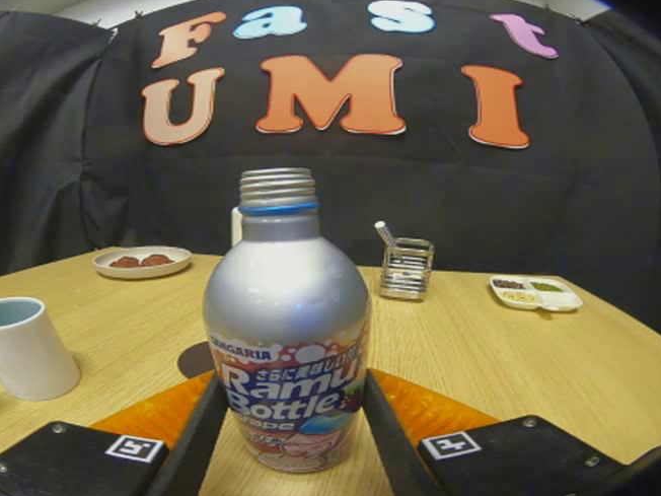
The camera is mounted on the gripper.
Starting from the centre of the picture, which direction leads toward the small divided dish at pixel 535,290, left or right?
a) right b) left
a
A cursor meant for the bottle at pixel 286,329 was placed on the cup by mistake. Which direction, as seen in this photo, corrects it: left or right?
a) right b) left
a
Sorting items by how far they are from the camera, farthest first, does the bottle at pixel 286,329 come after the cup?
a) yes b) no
a
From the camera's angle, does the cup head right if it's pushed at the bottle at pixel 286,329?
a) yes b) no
a
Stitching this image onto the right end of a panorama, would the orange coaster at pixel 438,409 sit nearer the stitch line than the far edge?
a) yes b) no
b
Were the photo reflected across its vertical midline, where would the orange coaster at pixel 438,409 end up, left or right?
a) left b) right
a
